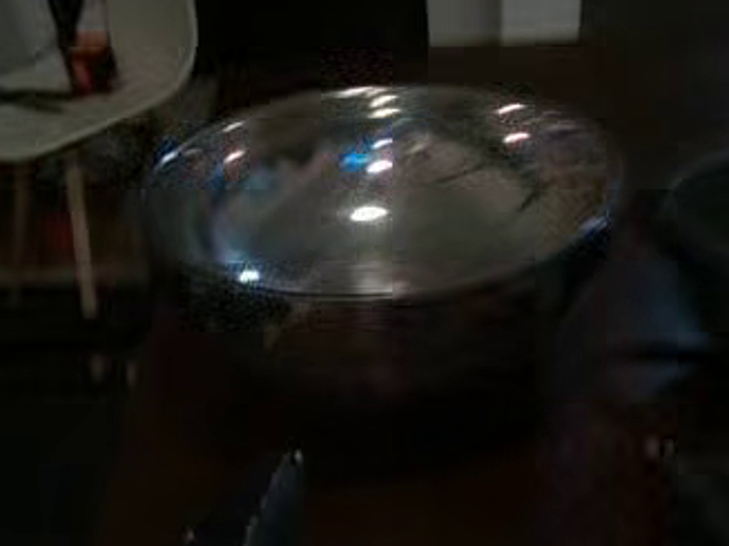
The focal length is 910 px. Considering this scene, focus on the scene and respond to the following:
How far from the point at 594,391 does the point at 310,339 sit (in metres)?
0.111

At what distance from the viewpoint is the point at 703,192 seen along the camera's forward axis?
0.343 metres

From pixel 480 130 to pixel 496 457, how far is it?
5.88 inches

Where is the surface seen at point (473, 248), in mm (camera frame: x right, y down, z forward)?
(44, -9, 363)

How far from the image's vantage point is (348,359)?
28.4cm

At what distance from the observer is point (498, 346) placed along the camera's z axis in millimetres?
289

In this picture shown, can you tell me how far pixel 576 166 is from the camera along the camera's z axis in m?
0.354

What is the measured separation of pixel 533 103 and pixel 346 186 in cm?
8.3

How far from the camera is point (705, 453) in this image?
29.3 centimetres

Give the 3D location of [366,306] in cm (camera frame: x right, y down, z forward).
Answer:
(0.1, 1.0, 26.9)

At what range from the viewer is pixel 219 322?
0.978 feet

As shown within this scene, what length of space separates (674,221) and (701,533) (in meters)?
0.257

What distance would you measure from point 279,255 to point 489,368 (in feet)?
0.359

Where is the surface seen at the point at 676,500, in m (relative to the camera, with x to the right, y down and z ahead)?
(0.033, 0.024, 0.093)

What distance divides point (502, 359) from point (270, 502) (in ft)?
0.691

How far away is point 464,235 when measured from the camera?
36.9 centimetres

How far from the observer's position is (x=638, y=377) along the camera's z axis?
0.328m

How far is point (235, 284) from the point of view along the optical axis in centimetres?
28.5
